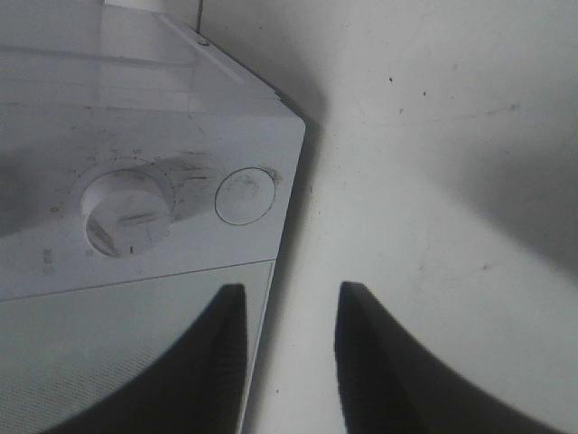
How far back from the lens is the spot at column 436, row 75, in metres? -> 0.189
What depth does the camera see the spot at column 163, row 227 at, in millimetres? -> 218
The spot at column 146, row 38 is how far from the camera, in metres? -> 0.357
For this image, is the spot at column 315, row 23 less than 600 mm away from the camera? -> yes
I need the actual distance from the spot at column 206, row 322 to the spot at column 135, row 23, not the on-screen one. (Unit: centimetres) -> 37.9
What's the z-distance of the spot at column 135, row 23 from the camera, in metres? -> 0.404
